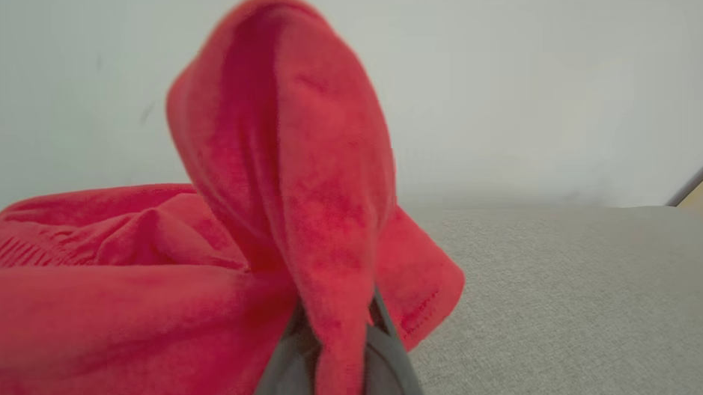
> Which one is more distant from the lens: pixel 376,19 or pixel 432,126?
pixel 432,126
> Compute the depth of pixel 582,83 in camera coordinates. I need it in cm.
45.7
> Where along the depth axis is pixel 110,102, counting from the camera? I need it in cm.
29.2
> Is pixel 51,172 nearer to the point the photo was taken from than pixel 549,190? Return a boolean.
True
